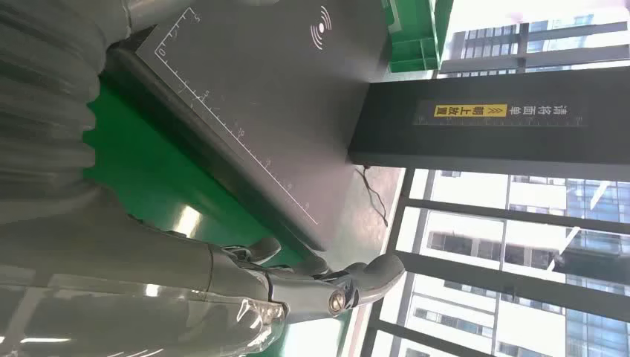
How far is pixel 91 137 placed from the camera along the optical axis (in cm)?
22.4
